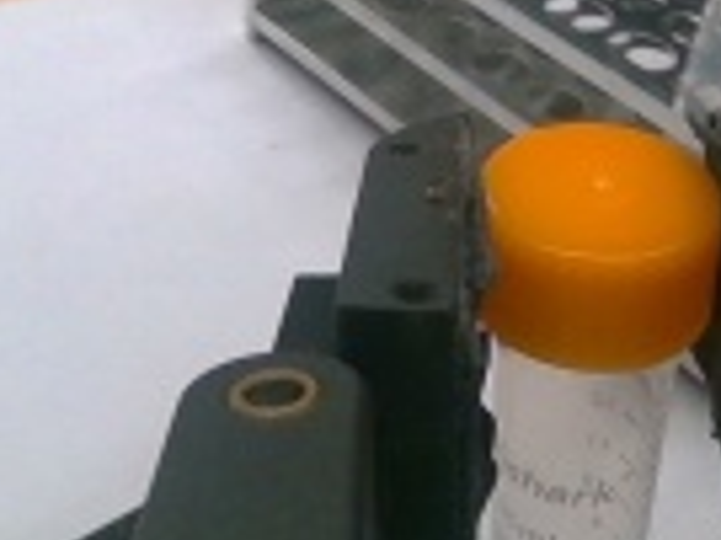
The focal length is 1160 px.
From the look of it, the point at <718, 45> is 0.27 meters from the camera.
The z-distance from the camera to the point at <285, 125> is 0.38 meters.
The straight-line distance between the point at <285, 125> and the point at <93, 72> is 0.07 meters.
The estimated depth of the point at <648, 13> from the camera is 0.32 meters.
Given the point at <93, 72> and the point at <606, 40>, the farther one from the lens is the point at <93, 72>.
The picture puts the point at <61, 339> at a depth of 0.30 meters.
